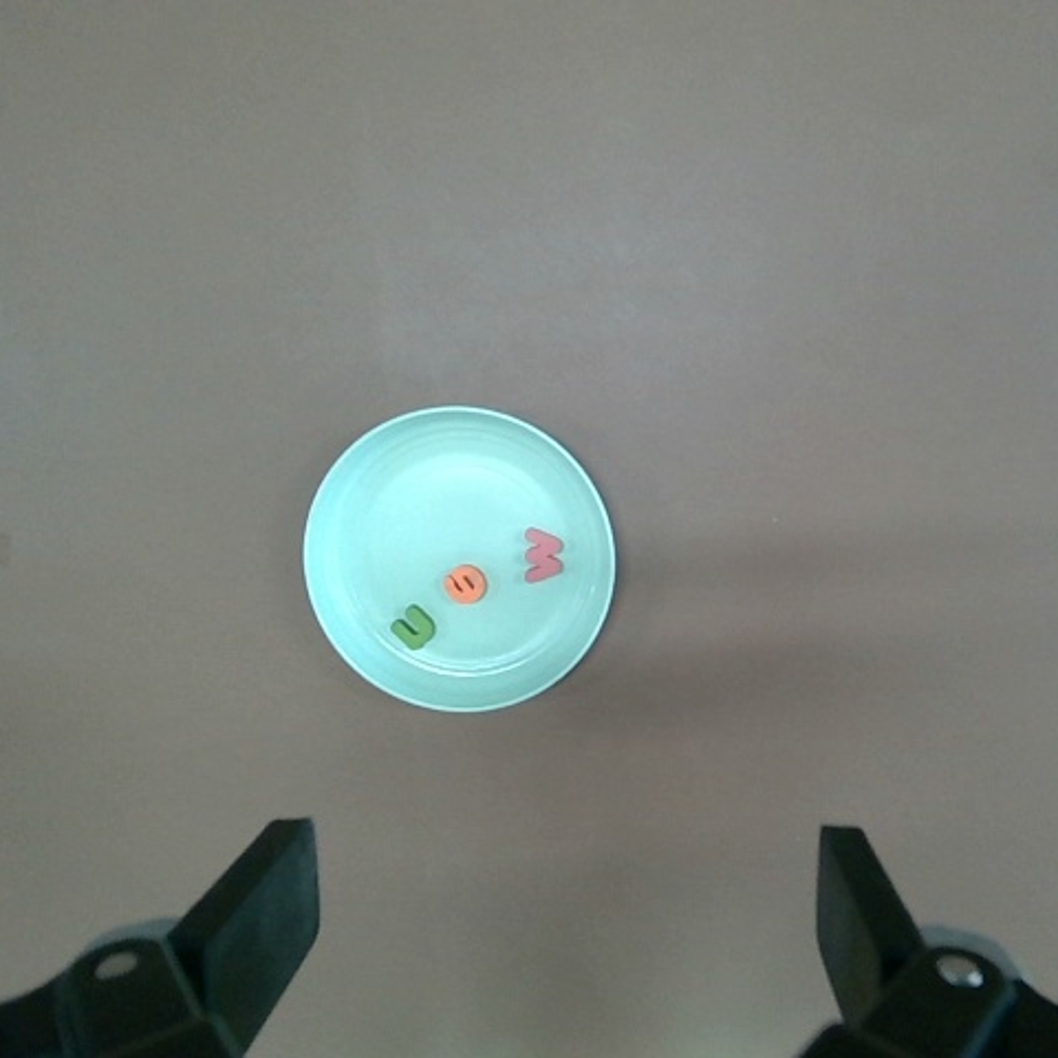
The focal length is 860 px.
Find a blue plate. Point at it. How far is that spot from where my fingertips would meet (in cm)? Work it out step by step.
Where the fingertips would meet: at (575, 843), depth ~ 16.4 cm
Blue plate: at (457, 545), depth ~ 56.3 cm
Ahead = object depth - fingertip depth = 56.3 - 16.4 = 39.9 cm
Right of the fingertips ~ -10.4 cm
Down from the fingertips ~ -5.1 cm
Distance = sqrt(ahead**2 + right**2 + down**2) = sqrt(39.9**2 + (-10.4)**2 + (-5.1)**2) = 41.5 cm
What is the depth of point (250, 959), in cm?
12.3
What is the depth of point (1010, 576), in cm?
56.9
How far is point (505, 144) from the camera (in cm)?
52.8
